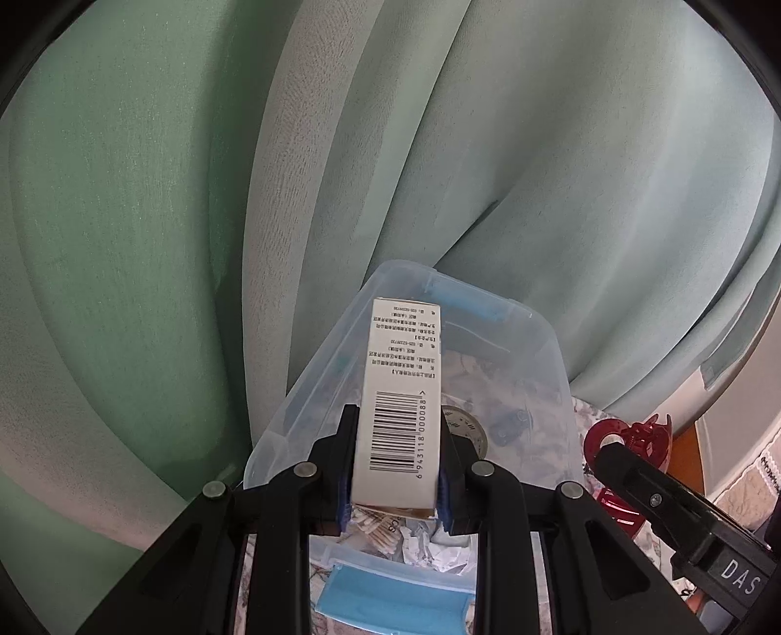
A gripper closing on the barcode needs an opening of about 1.3 centimeters.
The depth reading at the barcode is 8.2 centimeters.
